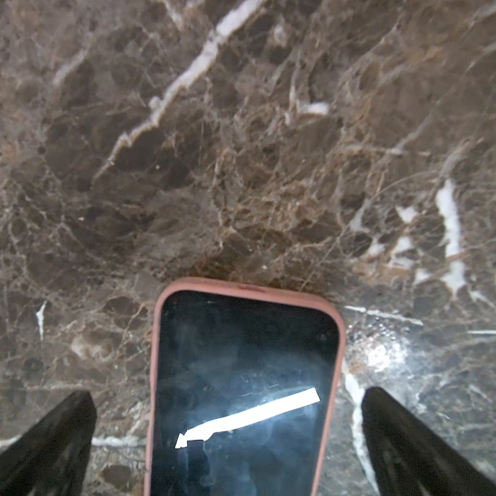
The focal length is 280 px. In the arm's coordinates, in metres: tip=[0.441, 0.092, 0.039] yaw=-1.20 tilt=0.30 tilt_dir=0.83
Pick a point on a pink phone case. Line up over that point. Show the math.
Pink phone case: at (202, 284)
Where the gripper would land: (231, 368)
Gap right in the picture ~ -0.011 m
Gap up in the picture ~ 0.032 m
Picture right, in the arm's axes = (cos(yaw), sin(yaw)) = (cos(-1.20), sin(-1.20)) = (0.362, -0.932)
Picture up, in the arm's axes = (-sin(yaw), cos(yaw)) = (0.932, 0.362)
Move = gap right * picture right + gap up * picture up = -0.011 * (0.362, -0.932) + 0.032 * (0.932, 0.362) = (0.026, 0.022) m
Target = tip + move = (0.441, 0.092) + (0.026, 0.022) = (0.467, 0.114) m
Distance to move = sqrt(0.026**2 + 0.022**2) = 0.034 m
Lined up before moving (within 0.02 m)? 0.034 >= 0.02, so no
